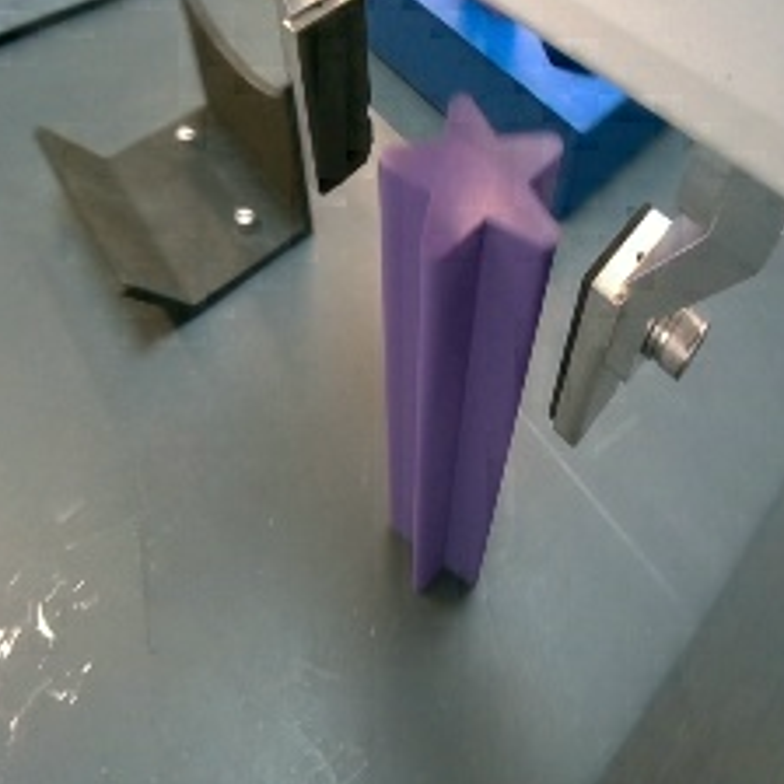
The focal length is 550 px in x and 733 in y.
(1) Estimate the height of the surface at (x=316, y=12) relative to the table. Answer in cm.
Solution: 15.6 centimeters
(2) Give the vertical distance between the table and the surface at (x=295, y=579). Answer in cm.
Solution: 0.0 centimeters
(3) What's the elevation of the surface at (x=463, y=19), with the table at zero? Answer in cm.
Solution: 5.0 centimeters
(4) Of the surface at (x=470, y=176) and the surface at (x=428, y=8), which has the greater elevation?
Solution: The surface at (x=470, y=176)
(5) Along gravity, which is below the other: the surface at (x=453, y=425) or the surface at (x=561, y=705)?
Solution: The surface at (x=561, y=705)
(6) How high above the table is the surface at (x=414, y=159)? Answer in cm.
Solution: 14.9 centimeters
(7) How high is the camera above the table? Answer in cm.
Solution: 22.9 centimeters
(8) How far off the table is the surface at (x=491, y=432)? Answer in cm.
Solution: 9.2 centimeters
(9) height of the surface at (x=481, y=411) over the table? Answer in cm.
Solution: 9.8 centimeters
